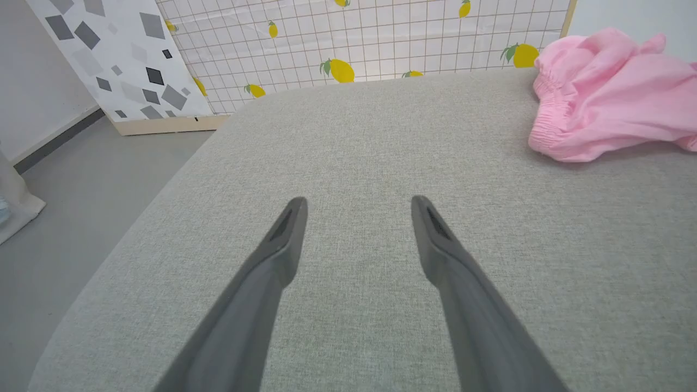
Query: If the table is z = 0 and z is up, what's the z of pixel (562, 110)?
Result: It's 27 mm up.
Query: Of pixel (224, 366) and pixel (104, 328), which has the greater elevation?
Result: Pixel (224, 366) is higher.
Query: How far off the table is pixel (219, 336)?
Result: It's 123 mm up.
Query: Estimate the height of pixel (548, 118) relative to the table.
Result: Its height is 29 mm.
